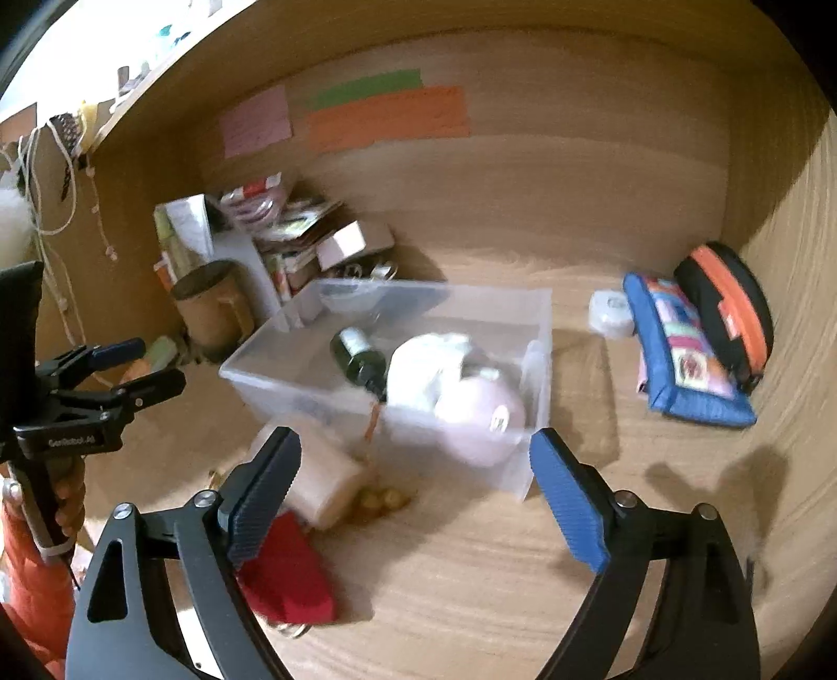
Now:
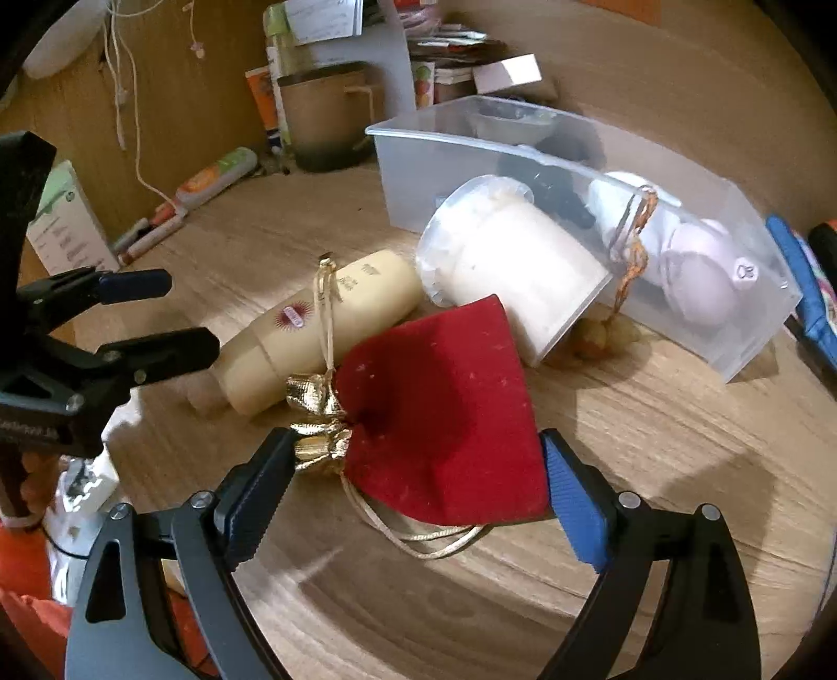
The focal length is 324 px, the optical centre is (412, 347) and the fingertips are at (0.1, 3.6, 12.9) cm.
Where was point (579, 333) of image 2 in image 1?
[359, 502]
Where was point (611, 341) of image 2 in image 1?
[385, 503]
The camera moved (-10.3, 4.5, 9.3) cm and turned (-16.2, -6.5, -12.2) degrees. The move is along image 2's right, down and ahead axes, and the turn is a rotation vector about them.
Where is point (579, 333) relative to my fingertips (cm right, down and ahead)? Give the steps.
In image 1: (359, 502)
Lens distortion: too large to triangulate
Depth by eye ≈ 13.2 cm
Right of the camera ≈ 7.5 cm
Down from the camera ≈ -0.6 cm
From the fingertips = (right, down, depth) − fingertips = (7.5, -0.6, 13.2) − (0.1, 3.6, 12.9) = (7.4, -4.2, 0.3) cm
Between the fingers? no
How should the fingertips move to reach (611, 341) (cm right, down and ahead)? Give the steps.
In image 1: (385, 503)
Lens distortion: too large to triangulate
Depth by eye ≈ 13.2 cm
Right of the camera ≈ 9.4 cm
Down from the camera ≈ -0.3 cm
From the fingertips = (right, down, depth) − fingertips = (9.4, -0.3, 13.2) − (0.1, 3.6, 12.9) = (9.3, -3.9, 0.3) cm
Between the fingers? no
